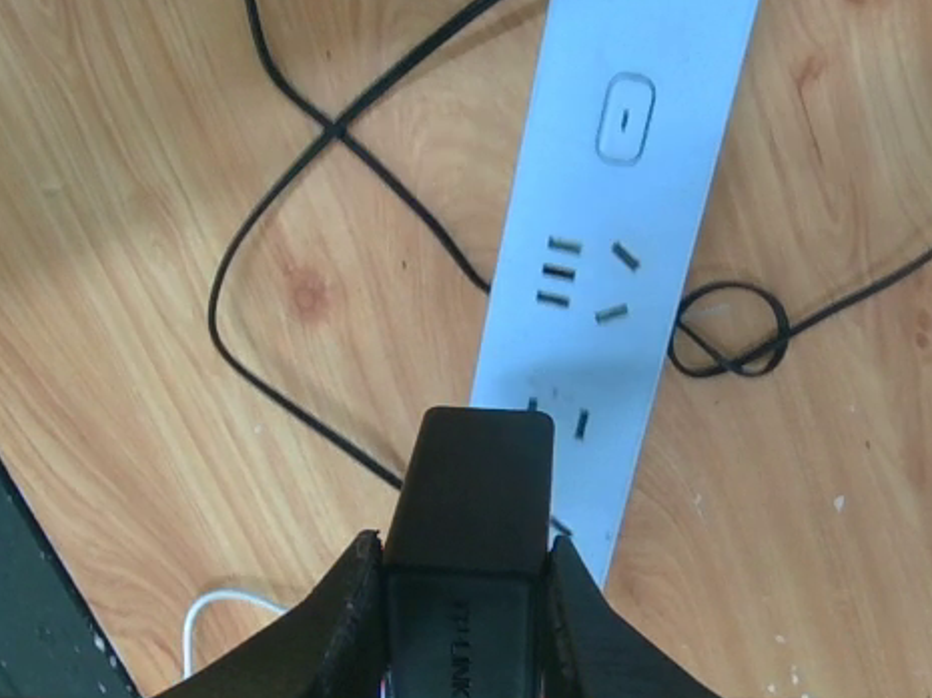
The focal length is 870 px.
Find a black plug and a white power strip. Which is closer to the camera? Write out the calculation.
Black plug: at (468, 530), depth ≈ 13.1 cm
White power strip: at (652, 19), depth ≈ 18.4 cm
Comparison: 13.1 < 18.4
Closer to the camera: black plug
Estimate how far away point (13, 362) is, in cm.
25.6
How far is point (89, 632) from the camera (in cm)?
28.8
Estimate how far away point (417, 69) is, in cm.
21.7
